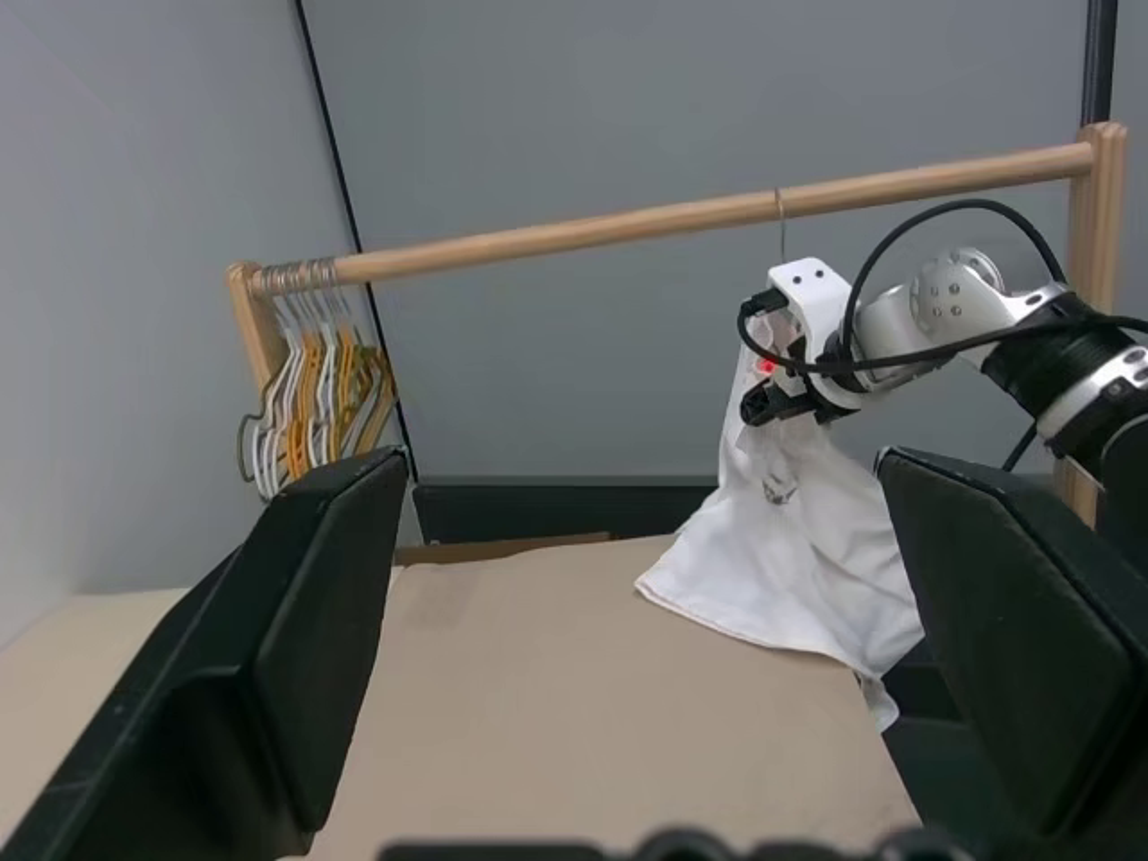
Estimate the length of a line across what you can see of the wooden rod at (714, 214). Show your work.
True span ~ 62.8 cm
Edge pixels: (336, 274), (1091, 156)
Span in pixels = sqrt((1091 - 336)**2 + (274 - 156)**2) = 764 px
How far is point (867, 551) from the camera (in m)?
0.546
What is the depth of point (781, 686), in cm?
48.4
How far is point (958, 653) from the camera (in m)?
0.083
